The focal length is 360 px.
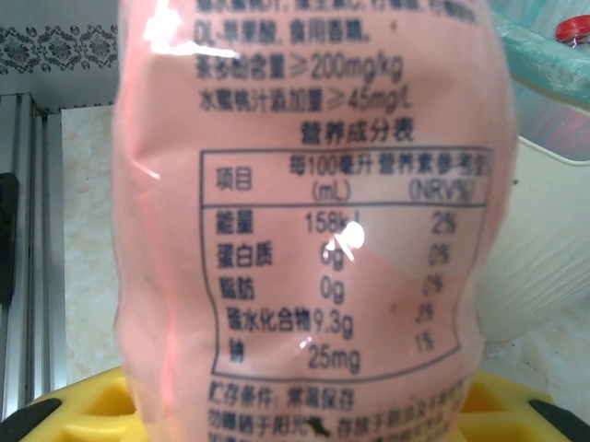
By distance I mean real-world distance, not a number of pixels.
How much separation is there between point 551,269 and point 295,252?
305 millimetres

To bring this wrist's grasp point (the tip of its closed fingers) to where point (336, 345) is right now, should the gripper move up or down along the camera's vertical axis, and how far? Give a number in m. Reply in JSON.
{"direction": "up", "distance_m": 0.017}

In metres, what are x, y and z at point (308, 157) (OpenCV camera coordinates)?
(0.002, -0.010, 0.055)

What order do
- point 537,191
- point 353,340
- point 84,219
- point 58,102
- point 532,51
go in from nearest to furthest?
point 353,340 → point 532,51 → point 537,191 → point 84,219 → point 58,102

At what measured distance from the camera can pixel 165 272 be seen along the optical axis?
0.059 metres

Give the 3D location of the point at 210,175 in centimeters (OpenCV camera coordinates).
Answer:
(-1.3, -0.7, 5.4)

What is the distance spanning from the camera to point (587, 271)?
276mm

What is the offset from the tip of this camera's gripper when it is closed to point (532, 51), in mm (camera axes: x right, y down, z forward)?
(134, -134, 110)

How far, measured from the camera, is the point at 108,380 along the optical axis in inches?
2.78

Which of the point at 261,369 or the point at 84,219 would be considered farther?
the point at 84,219

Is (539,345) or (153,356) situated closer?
(153,356)

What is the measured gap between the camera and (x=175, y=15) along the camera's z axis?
0.052 metres

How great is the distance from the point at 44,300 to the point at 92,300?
0.157 ft

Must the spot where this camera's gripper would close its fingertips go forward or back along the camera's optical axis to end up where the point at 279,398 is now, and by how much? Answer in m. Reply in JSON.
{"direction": "back", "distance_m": 0.039}

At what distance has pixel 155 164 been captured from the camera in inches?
2.19

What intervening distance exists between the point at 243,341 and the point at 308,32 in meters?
0.047

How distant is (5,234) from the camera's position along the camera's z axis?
40.4cm

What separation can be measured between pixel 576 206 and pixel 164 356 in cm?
27.5

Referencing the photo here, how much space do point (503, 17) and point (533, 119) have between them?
0.064m

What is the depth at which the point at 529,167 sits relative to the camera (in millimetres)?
240

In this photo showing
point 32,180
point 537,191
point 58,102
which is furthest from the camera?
point 58,102

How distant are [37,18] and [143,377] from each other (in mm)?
688

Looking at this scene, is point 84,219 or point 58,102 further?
point 58,102

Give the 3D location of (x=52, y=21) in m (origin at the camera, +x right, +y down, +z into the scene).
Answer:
(-0.373, -0.312, 0.550)

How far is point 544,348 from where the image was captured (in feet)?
1.337

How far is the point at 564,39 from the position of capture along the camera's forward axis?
361 millimetres

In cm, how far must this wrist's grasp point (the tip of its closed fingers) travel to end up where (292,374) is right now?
4.1
